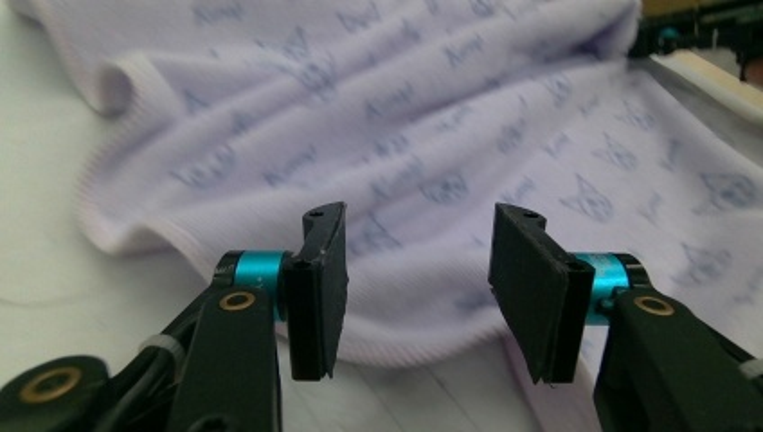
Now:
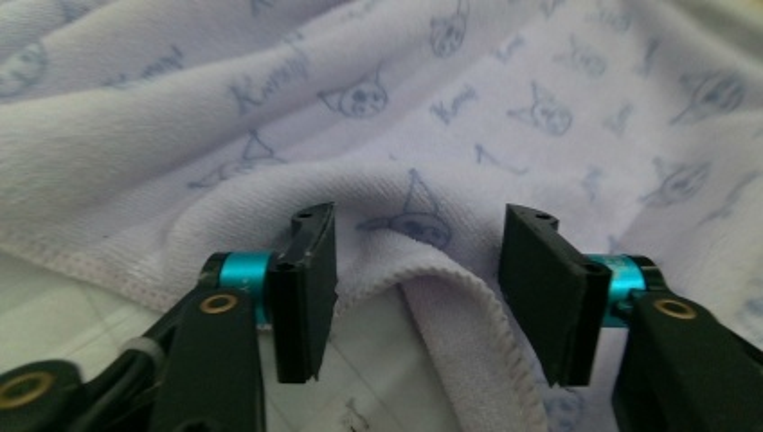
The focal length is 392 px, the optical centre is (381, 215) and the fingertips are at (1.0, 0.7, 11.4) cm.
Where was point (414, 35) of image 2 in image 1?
[490, 139]
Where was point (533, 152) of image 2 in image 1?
[583, 236]
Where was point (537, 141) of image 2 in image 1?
[585, 226]
